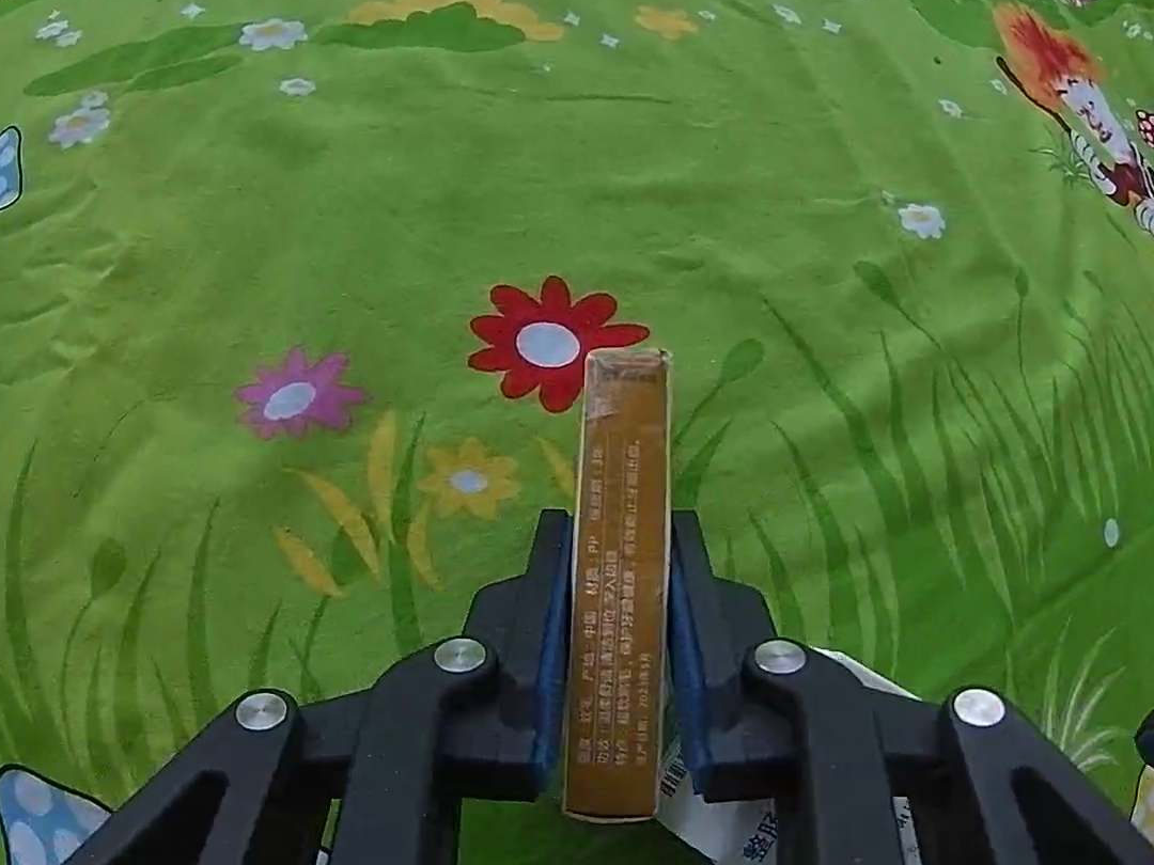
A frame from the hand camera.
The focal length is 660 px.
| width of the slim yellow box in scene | 0.6 in |
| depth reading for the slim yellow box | 4.0 in |
